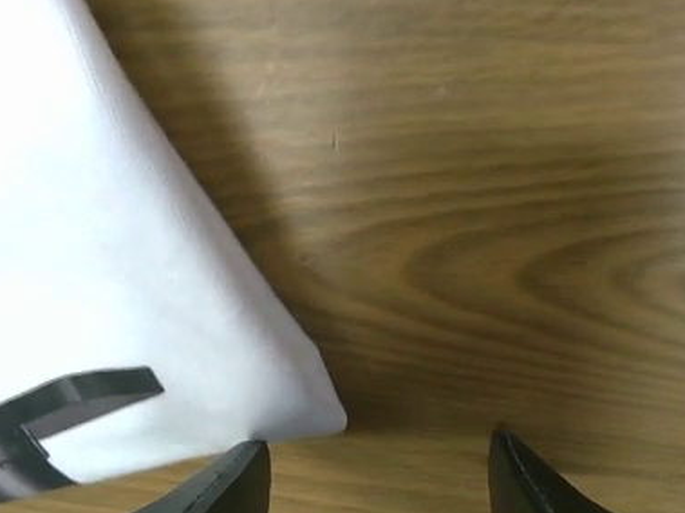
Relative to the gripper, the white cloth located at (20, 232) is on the left.
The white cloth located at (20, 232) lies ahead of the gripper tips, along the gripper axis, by 2cm.
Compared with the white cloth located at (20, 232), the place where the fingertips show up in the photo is lower.
